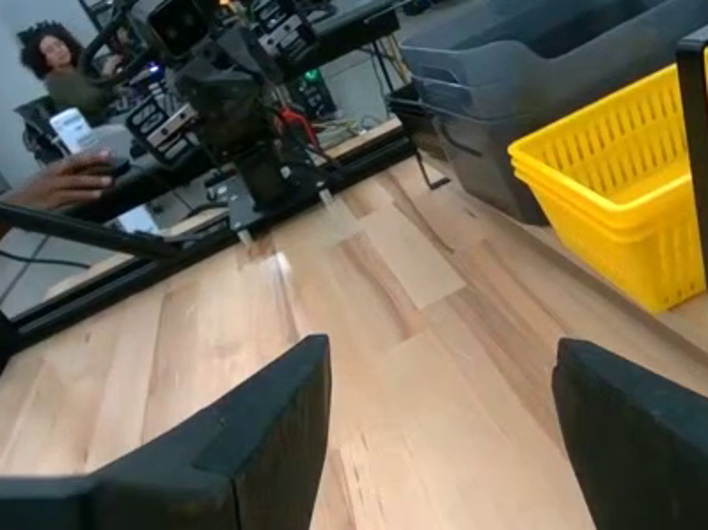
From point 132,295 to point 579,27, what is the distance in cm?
53.8

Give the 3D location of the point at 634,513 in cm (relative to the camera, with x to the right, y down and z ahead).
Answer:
(3.9, 3.4, 7.7)

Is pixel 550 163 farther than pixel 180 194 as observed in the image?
No

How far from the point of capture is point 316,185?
68.7 centimetres

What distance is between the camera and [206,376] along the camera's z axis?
0.465 m

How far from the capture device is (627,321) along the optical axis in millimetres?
324

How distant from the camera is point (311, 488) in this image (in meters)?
0.092

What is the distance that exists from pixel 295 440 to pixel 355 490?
249 mm

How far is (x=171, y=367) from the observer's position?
49.9 centimetres

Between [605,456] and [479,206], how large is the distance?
450 millimetres

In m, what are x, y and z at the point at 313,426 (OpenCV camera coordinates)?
(-0.006, 0.025, 0.091)

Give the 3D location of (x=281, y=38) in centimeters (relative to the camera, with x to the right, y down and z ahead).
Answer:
(-6.7, -21.1, 53.7)

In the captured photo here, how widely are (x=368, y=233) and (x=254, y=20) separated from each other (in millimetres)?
221

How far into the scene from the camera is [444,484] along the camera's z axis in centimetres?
28.9

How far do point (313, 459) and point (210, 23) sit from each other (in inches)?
18.92

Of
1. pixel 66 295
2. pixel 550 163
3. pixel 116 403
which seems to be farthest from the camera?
pixel 66 295

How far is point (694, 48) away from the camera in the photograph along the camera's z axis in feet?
0.577

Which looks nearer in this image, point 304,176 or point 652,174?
point 652,174

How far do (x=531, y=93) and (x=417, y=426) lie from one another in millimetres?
204

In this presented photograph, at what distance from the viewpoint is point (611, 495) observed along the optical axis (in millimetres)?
83

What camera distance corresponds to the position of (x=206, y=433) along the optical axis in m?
0.068

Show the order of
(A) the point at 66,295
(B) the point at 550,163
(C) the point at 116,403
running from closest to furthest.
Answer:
(B) the point at 550,163 < (C) the point at 116,403 < (A) the point at 66,295

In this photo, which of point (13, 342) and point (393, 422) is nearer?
point (393, 422)
